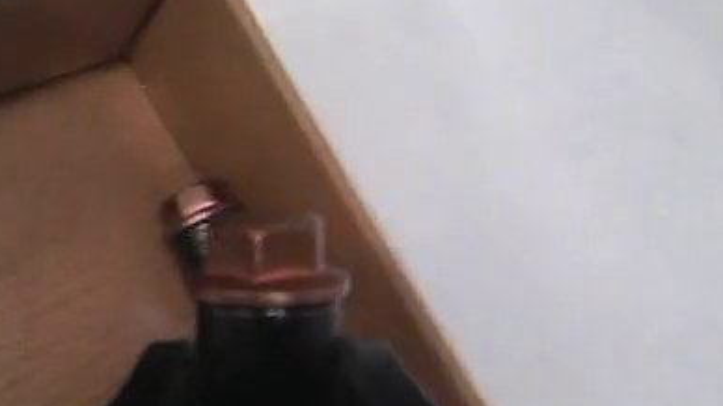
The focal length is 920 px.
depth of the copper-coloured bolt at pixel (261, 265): 4.0 in
